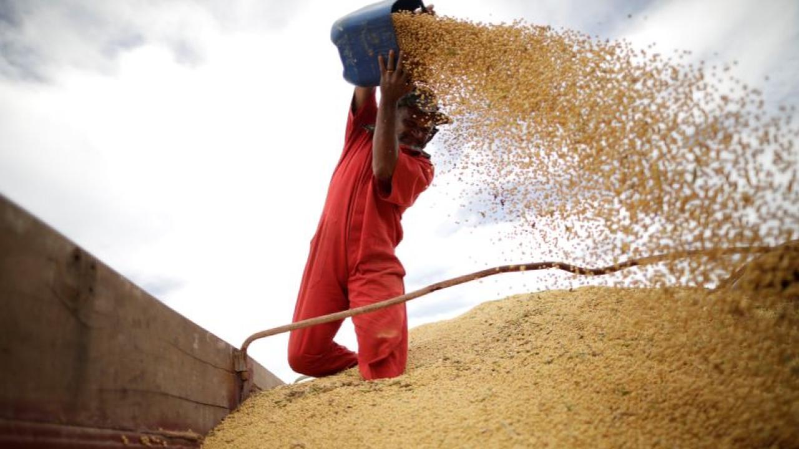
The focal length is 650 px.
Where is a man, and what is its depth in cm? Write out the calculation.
Pixel: (367, 230)
Opposite edges: (336, 371), (401, 53)
Apparent size = √((401 - 336)² + (371 - 53)²) = 325 px
Physical size ≈ 153.3 cm
Distance = focal length × physical size / apparent size = 650 × 153.3 / 325 = 306.6 cm
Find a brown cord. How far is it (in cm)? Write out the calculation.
Pixel: (501, 270)
Opposite edges: (241, 346), (769, 246)
Apparent size = √((769 - 241)² + (346 - 246)²) = 537 px
Physical size ≈ 196.9 cm
Distance = focal length × physical size / apparent size = 650 × 196.9 / 537 = 238.3 cm
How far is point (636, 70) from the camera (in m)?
2.150
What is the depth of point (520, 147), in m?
2.391
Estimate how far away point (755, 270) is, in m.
1.928
